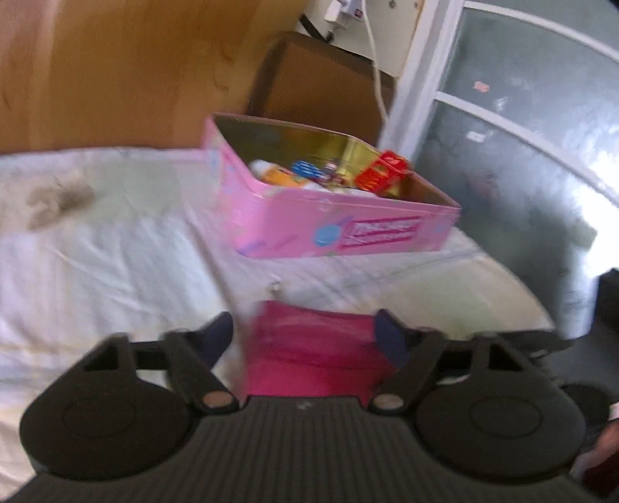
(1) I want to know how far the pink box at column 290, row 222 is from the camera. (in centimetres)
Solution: Estimated at 23.6 cm.
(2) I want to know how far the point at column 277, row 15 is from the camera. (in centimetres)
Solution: Estimated at 37.5 cm.
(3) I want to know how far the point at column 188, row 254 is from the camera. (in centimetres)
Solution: Estimated at 21.8 cm.
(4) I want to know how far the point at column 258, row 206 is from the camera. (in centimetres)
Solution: Estimated at 22.3 cm.
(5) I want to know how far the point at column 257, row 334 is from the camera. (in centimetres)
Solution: Estimated at 17.5 cm.
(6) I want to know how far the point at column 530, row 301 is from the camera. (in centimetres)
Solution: Estimated at 32.9 cm.
